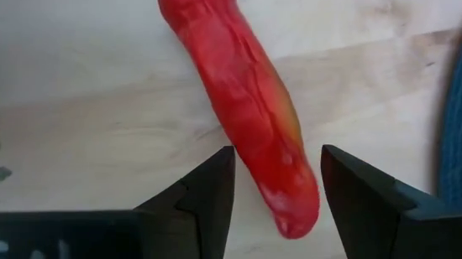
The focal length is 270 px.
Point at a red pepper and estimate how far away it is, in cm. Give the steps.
Location: (243, 90)
Edges: (213, 108), (277, 73)
Size in the image = √((277 − 213)² + (108 − 73)²) = 73 px
Real size ≈ 2.9 cm
Depth = focal length × real size / size in the image = 270 × 2.9 / 73 = 10.7 cm
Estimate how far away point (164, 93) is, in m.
0.14
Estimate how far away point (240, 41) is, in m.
0.10
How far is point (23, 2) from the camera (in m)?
0.13
